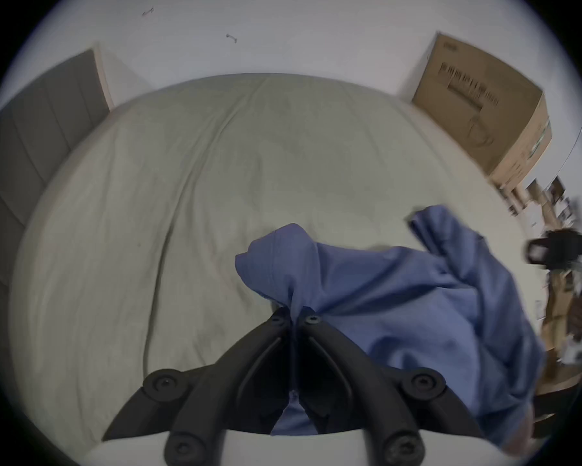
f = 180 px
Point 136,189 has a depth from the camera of 17.9 centimeters.
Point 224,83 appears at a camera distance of 45.3 centimeters.
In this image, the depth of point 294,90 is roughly 43.0 centimeters.
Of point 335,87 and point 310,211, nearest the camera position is point 310,211.
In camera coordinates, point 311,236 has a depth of 17.3 centimeters.
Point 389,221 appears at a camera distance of 19.9 centimeters.
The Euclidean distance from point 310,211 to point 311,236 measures 3.0 centimeters.
